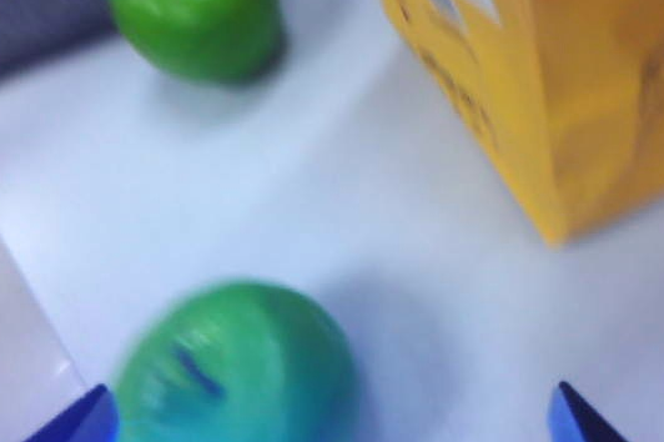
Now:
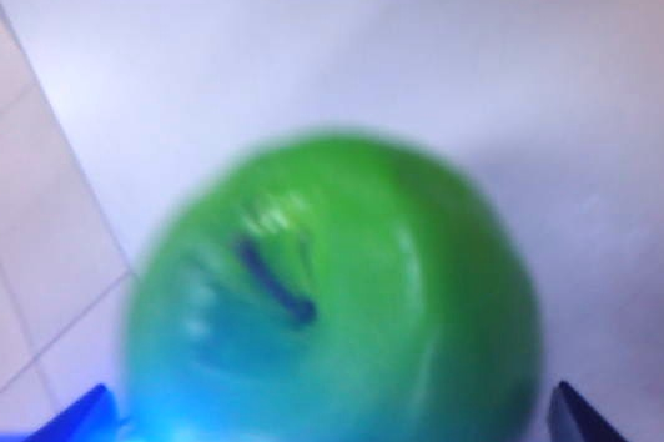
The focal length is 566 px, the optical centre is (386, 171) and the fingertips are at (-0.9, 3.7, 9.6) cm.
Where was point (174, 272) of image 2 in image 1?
[139, 375]
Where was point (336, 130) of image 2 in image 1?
[235, 279]
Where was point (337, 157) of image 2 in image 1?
[235, 297]
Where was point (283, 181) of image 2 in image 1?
[205, 315]
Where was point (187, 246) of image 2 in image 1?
[147, 359]
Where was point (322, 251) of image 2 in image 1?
[226, 354]
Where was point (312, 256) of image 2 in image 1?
[222, 358]
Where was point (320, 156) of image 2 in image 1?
[225, 297]
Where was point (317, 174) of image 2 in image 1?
[224, 308]
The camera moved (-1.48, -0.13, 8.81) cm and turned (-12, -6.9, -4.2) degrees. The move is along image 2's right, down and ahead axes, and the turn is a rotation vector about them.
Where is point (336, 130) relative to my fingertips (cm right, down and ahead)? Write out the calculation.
Same point in image 1: (235, 279)
Lens distortion: too large to triangulate
Depth ≈ 18.1 cm
Right of the camera = (x − centre x) × depth ÷ focal length = (336 − 386) × 18.1 ÷ 566 = -1.6 cm
Down from the camera = (y − centre y) × depth ÷ focal length = (130 − 171) × 18.1 ÷ 566 = -1.3 cm
From the fingertips = (right, down, depth) − fingertips = (-1.6, -1.3, 18.1) − (-0.9, 3.7, 9.6) = (-0.7, -5.0, 8.5) cm
Between the fingers? no
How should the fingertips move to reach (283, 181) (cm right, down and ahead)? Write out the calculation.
Same point in image 1: (205, 315)
Lens distortion: small
Without the rotation = (205, 315) rotated by (12, 6.9, 4.2) degrees = (277, 181)
Shift in x = 277 − 283 = -6 px, too small to triangulate
Depth ≈ 10.4 cm
Right of the camera = (x − centre x) × depth ÷ focal length = (283 − 386) × 10.4 ÷ 566 = -1.9 cm
Down from the camera = (y − centre y) × depth ÷ focal length = (181 − 171) × 10.4 ÷ 566 = 0.2 cm
From the fingertips = (right, down, depth) − fingertips = (-1.9, 0.2, 10.4) − (-0.9, 3.7, 9.6) = (-1.0, -3.5, 0.8) cm
Between the fingers? no
